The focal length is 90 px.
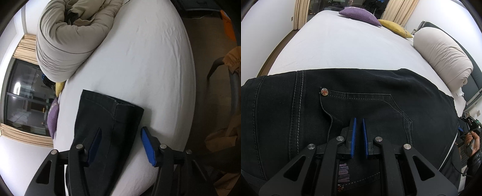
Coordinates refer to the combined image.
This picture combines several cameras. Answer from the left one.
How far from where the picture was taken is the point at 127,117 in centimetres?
11.4

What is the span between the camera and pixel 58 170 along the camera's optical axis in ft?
0.148

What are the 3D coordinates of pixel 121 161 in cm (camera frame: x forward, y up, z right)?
(11.1, -8.3, 0.2)

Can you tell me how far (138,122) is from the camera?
0.116 metres

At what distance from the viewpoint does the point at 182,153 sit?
6.2 centimetres

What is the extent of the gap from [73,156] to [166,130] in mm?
95

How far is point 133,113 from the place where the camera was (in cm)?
11.7

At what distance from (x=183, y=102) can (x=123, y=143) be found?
8.9 centimetres

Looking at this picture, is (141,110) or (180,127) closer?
(180,127)

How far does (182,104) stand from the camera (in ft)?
0.284

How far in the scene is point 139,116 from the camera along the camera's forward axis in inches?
4.59

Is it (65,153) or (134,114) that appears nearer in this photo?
(65,153)

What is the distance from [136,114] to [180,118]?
5.5 centimetres

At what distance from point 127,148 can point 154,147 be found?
4.9cm

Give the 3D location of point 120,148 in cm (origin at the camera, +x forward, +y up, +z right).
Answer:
(11.2, -6.1, 0.1)

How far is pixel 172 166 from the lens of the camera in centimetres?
4.6

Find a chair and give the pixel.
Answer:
(232, 90)
